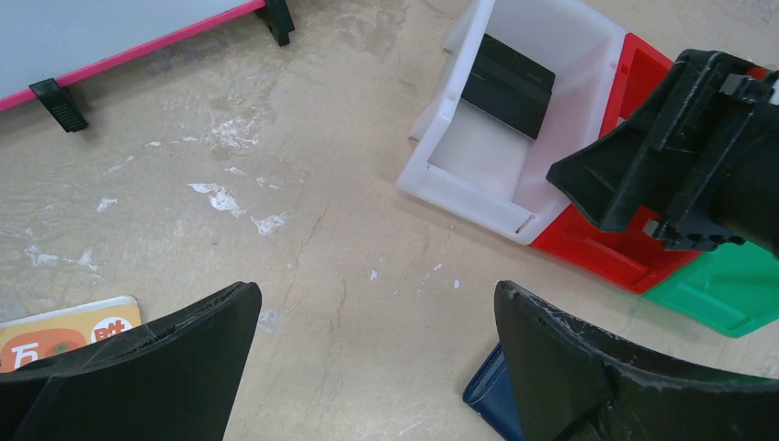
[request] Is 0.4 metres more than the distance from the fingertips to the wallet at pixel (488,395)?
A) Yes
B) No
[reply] A
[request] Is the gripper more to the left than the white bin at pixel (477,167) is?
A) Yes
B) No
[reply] A
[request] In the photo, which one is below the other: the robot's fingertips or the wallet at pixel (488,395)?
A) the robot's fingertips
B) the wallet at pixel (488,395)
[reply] B
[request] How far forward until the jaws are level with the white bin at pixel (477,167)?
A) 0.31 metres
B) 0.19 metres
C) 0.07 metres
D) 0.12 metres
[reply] B
